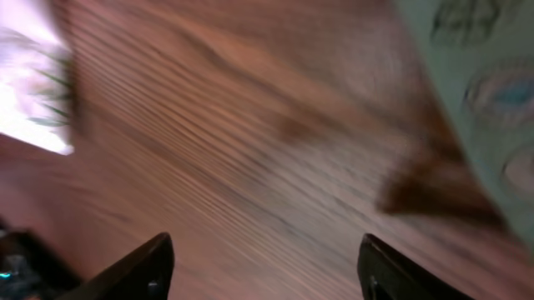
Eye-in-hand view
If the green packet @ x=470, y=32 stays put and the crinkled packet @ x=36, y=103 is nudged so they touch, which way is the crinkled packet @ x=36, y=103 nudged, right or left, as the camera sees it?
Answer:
Right
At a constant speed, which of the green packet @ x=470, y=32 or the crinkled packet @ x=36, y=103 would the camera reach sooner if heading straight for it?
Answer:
The green packet
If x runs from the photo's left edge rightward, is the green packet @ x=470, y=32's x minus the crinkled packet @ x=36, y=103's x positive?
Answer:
Yes
